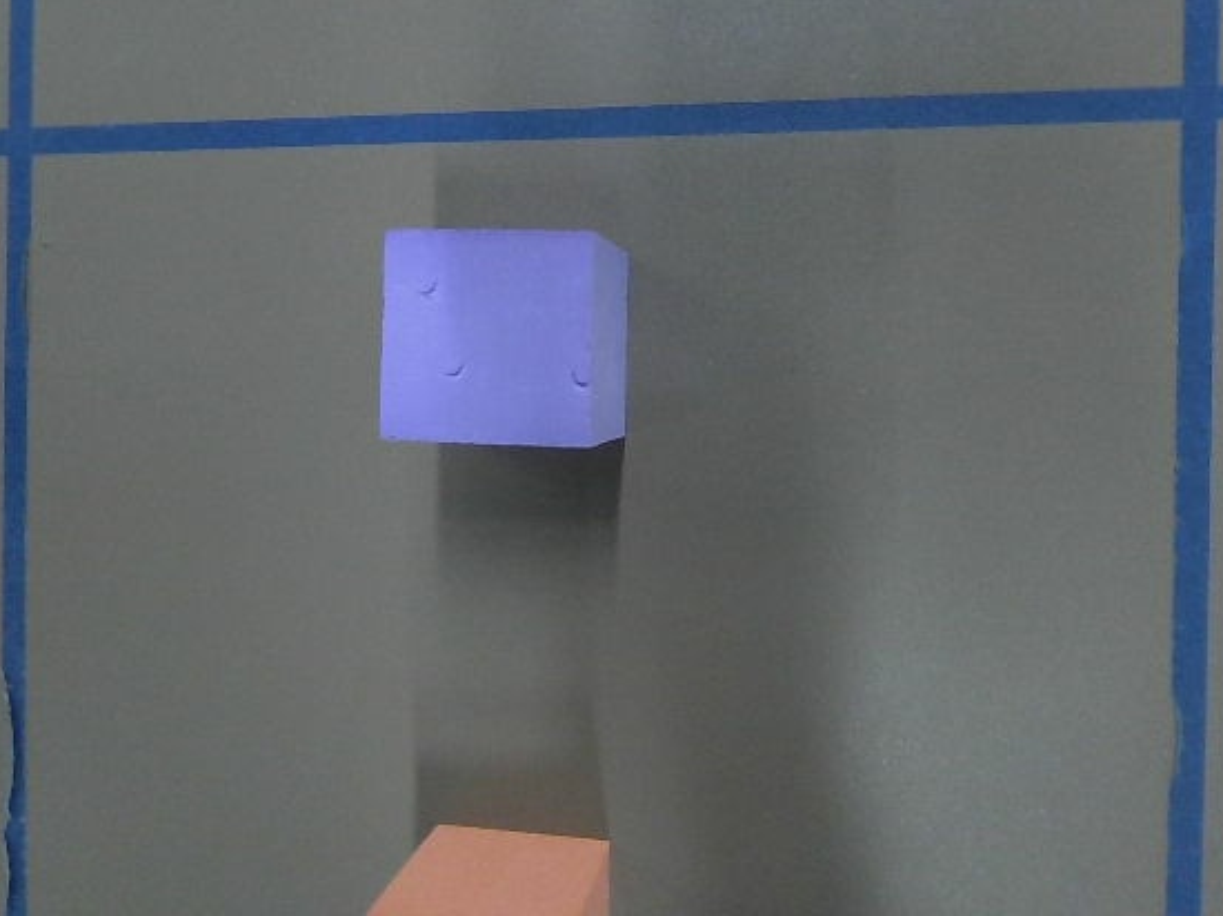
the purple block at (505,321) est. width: 73 millimeters
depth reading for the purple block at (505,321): 284 millimeters
